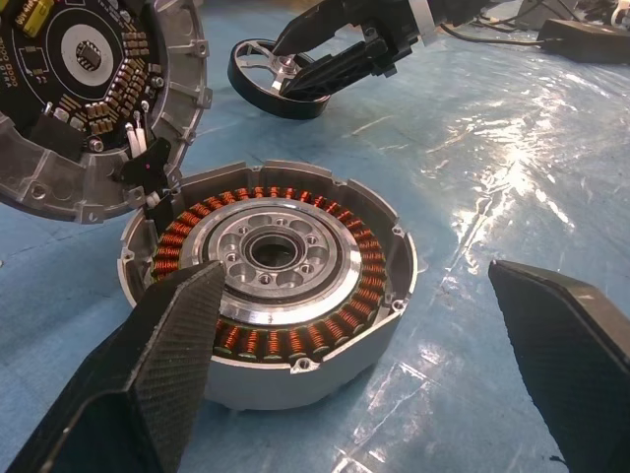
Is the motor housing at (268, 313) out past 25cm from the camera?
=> No.
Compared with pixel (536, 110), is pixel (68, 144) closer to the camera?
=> Yes.
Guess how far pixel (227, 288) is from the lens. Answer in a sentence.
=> The camera is 11.9cm from pixel (227, 288).
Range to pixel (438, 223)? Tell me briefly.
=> 21.0cm, roughly.
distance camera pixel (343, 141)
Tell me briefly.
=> Roughly 27.1cm from the viewpoint.
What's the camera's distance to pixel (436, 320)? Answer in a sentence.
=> I'd estimate 15.9cm.
